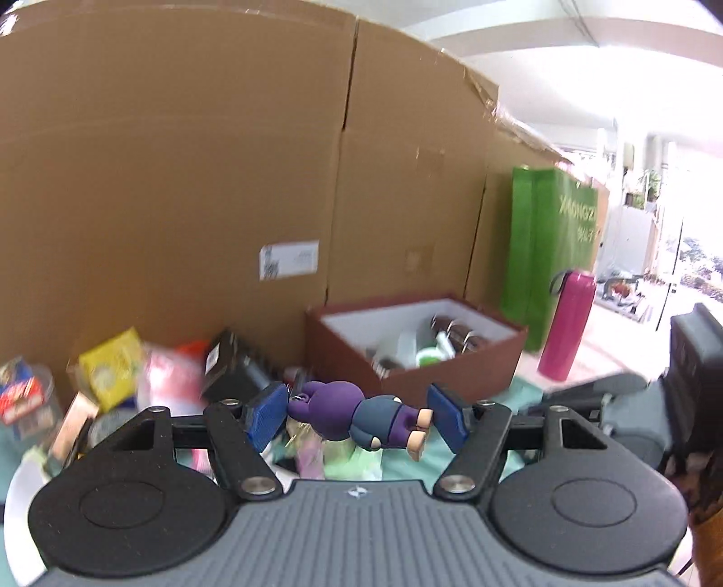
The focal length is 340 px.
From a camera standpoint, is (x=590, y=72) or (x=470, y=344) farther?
(x=590, y=72)

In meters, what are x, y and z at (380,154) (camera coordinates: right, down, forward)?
(0.033, -0.206, 0.427)

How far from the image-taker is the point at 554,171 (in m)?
0.500

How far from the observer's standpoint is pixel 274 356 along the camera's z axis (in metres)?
0.453

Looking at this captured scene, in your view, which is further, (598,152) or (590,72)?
(598,152)

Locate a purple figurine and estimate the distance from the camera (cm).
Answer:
(357, 418), 13.6 cm

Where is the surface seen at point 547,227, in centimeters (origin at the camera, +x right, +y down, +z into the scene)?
(35.9, -14.6, 54.6)

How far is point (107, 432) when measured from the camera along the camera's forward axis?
0.244m

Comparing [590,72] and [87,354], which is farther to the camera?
[590,72]

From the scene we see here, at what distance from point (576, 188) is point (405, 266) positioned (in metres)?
0.439

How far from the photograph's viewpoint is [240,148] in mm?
323

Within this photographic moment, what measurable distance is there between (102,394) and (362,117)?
0.454m

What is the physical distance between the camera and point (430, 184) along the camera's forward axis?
0.503 meters

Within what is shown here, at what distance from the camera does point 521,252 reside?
0.597m

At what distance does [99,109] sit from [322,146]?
267 mm

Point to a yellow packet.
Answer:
(113, 366)

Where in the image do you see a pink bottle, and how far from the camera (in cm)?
(566, 323), 48.9 cm

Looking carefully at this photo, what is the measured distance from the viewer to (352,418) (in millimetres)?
138

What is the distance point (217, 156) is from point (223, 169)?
17mm

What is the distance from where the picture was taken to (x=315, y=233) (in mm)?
420

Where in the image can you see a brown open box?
(451,368)
